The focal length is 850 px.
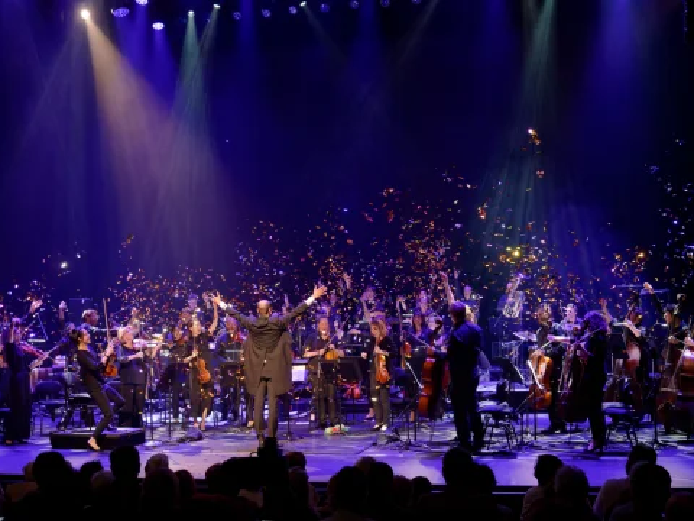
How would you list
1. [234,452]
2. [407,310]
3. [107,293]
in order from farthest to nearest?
[107,293], [407,310], [234,452]

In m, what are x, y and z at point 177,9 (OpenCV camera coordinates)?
(-3.90, -5.77, 19.43)

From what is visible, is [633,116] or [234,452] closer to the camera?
[234,452]

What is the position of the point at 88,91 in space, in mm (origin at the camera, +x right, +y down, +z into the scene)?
(-6228, -4067, 20305)

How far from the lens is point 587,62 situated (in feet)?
61.4

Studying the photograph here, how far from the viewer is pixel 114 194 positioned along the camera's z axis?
68.7 ft

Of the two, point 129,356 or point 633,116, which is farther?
point 633,116

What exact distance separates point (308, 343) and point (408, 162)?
7174 millimetres

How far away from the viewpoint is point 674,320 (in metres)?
12.0

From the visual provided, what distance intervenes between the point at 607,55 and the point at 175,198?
10.6m

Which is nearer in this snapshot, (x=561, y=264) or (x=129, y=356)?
(x=129, y=356)

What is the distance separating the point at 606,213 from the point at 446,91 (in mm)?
4482

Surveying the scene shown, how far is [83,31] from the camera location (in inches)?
777

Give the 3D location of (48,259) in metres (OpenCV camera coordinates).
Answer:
(-7.09, -0.02, 19.94)

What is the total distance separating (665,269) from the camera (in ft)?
54.3

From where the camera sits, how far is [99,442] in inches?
452

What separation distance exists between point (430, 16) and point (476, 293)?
6.40 meters

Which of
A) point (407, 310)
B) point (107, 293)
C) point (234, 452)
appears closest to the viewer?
point (234, 452)

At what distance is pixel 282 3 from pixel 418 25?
314 centimetres

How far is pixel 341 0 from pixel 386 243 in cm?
562

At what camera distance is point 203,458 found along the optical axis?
1092 centimetres

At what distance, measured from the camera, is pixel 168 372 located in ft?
45.8

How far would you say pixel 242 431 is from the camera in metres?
13.9
